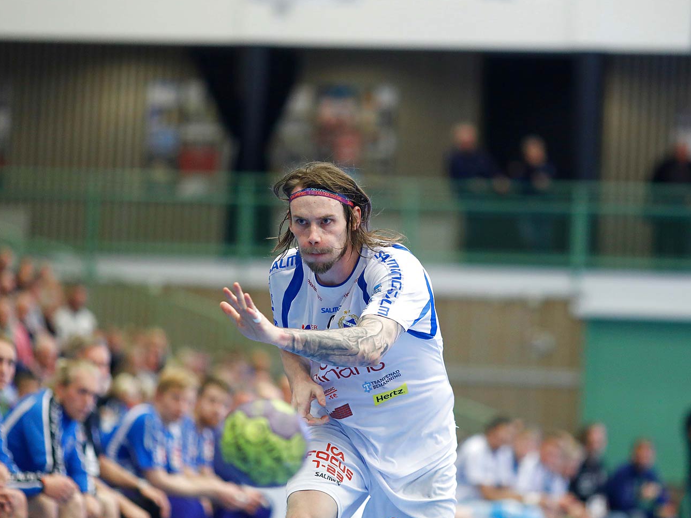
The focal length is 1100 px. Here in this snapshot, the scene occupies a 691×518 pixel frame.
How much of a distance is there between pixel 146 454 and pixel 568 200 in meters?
11.2

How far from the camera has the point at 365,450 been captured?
503 cm

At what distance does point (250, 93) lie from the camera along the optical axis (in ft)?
65.7

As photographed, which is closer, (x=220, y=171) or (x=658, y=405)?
(x=658, y=405)

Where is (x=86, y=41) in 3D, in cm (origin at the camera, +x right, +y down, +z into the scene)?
(-486, -409, 2098)

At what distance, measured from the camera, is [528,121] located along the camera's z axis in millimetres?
21738

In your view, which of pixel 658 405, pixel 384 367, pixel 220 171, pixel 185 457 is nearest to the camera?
pixel 384 367

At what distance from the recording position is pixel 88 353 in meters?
7.99

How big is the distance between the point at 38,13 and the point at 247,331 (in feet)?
35.7

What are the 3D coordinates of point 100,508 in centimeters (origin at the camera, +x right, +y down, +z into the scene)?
(-152, 155, 689)

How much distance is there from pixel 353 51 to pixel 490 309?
6777mm

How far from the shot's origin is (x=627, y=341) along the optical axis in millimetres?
17524

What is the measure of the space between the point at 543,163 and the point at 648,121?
9.56 ft

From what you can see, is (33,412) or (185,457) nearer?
(33,412)

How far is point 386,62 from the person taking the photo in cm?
2167

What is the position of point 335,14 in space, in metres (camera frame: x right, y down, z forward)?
(-0.18, -4.19, 18.93)

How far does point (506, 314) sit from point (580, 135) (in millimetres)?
3719

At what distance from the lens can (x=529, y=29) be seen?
60.8ft

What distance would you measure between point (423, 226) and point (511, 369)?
2.71 m

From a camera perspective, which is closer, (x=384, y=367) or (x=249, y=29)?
(x=384, y=367)

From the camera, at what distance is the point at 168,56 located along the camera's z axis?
21775mm

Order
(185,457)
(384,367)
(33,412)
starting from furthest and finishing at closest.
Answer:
(185,457)
(33,412)
(384,367)

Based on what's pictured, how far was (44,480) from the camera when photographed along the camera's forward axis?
6.46 metres
